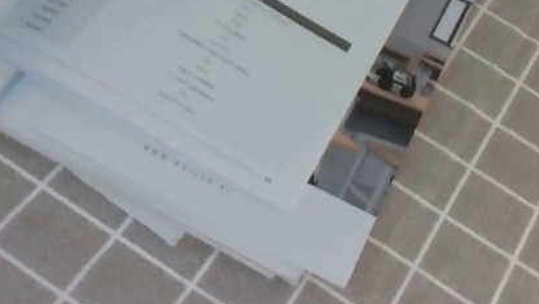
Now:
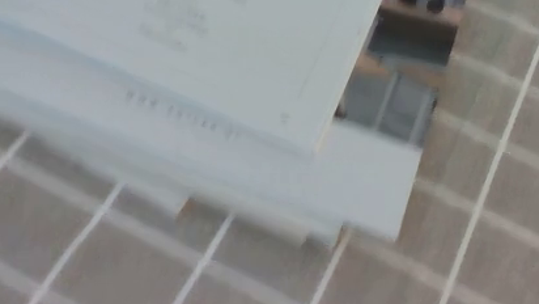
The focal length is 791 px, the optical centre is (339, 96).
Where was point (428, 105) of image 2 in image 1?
[386, 179]
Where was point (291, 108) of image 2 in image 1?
[274, 172]
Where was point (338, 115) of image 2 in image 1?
[311, 182]
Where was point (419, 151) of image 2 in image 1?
[373, 217]
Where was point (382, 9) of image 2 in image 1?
[361, 91]
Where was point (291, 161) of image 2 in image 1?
[268, 218]
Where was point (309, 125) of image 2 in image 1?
[287, 188]
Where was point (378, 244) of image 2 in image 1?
[330, 288]
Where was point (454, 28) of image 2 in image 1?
[420, 112]
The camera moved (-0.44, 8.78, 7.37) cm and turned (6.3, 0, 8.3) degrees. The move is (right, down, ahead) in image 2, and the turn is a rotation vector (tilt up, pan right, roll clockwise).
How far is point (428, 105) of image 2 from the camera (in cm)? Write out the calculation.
Match in image 1: (386, 179)
Lens distortion: small
With the camera's turn undone = (386, 179) rotated by (-6.3, 0, -8.3) degrees = (405, 260)
Shift in y = 260 - 105 = 155 px
Pixels from centre = 260 - 96 = 164 px
Depth = (focal length × move down - pixels from centre × move ahead) / shift = (791 × 8.78 - 164 × 7.37) / 155 = (6944.98 - 1208.68) / 155 = 5736.3 / 155 = 37.0 cm
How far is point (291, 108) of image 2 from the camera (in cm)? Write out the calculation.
Match in image 1: (274, 172)
Lens distortion: small
With the camera's turn undone = (274, 172) rotated by (-6.3, 0, -8.3) degrees = (291, 270)
Shift in y = 270 - 108 = 162 px
Pixels from centre = 270 - 96 = 174 px
Depth = (focal length × move down - pixels from centre × move ahead) / shift = (791 × 8.78 - 174 × 7.37) / 162 = (6944.98 - 1282.38) / 162 = 5662.6 / 162 = 35.0 cm
